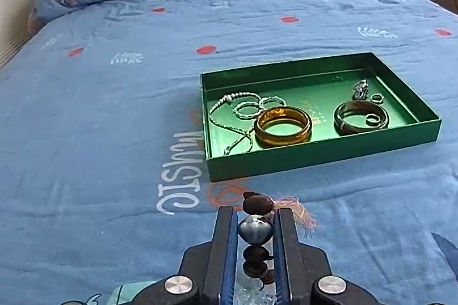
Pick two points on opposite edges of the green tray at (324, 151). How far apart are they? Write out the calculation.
Physical span ≈ 31.0 cm
Edge pixels: (203, 128), (417, 95)
Apparent span = √((417 - 203)² + (128 - 95)²) = 217 px
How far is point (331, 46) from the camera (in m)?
0.69
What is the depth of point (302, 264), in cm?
8.3
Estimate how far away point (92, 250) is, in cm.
32.7
